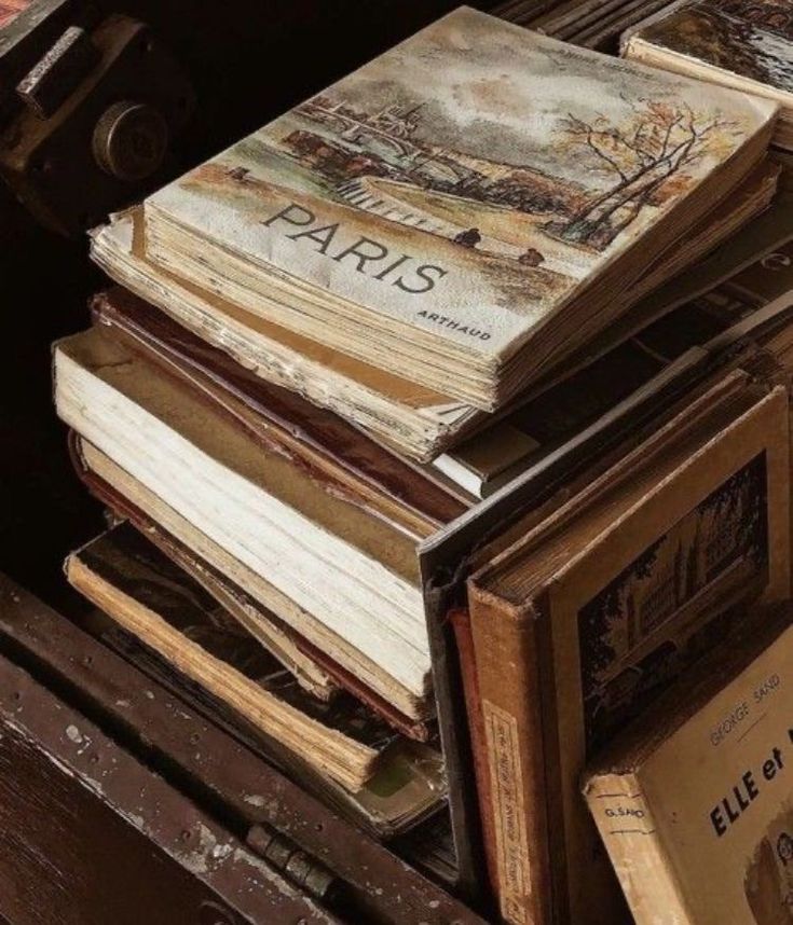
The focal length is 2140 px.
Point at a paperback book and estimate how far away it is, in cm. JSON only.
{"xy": [462, 202], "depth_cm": 82.2}
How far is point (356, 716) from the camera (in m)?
0.869
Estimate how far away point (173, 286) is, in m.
0.837
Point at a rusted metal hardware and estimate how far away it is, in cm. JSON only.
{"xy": [58, 72], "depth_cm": 86.4}
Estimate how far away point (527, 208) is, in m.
0.813
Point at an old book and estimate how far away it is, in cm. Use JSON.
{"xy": [356, 380], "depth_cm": 77.8}
